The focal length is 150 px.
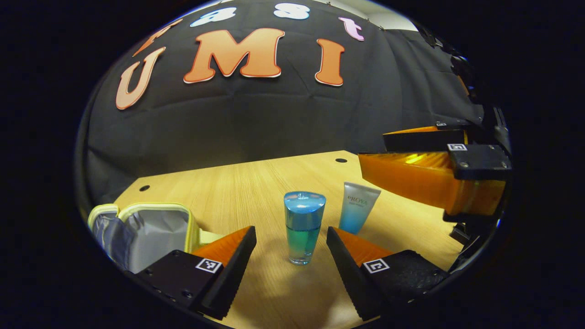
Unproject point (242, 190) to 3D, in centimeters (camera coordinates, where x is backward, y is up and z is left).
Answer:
(-42.6, -8.2, 15.2)

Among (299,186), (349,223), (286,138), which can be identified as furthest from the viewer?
(286,138)

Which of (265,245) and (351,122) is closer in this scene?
(265,245)

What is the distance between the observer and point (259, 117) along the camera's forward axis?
557 millimetres

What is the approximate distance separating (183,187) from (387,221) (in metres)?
0.641

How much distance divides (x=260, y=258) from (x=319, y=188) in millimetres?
286

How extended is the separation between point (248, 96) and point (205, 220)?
1.655 feet

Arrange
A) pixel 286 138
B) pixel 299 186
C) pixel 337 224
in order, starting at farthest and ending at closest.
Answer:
pixel 286 138 → pixel 299 186 → pixel 337 224

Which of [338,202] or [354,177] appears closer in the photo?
[338,202]

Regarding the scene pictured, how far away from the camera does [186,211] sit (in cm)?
21.3

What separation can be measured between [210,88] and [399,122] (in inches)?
47.62

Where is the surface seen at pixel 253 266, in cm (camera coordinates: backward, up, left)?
(-18.0, -18.4, 6.3)

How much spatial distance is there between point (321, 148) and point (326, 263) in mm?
648

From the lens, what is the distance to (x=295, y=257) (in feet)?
0.564

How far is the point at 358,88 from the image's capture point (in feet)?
2.069

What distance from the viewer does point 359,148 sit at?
84.7 centimetres

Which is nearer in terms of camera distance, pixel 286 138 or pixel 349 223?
pixel 349 223

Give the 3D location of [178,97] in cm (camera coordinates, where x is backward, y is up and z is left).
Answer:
(-36.3, 29.9, 43.0)

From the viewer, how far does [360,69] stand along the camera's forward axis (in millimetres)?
566

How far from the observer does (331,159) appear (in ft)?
2.229

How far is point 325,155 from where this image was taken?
29.17 inches

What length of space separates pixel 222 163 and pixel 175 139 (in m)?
0.254

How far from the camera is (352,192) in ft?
0.610
